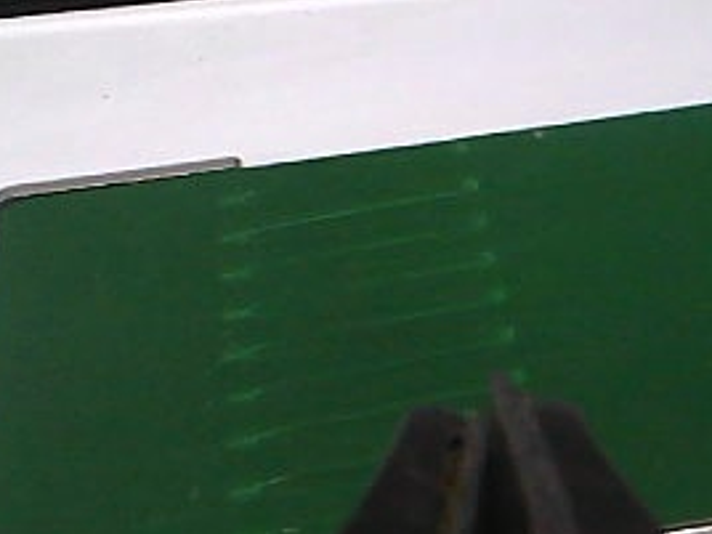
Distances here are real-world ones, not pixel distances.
The spot at (567, 269) lies at a distance from the spot at (309, 123) of about 18.7 cm.
The picture puts the spot at (6, 38) at a depth of 59.0 cm.
Looking at the spot at (567, 269) and the spot at (232, 142), the one further back is the spot at (232, 142).
The camera depth at the spot at (285, 67) is 56.0 cm.
In this image, the depth of the spot at (309, 123) is roughly 53.5 cm.
From the lens, the spot at (575, 352) is about 35.8 cm away.
The spot at (625, 362) is at a depth of 35.3 cm.
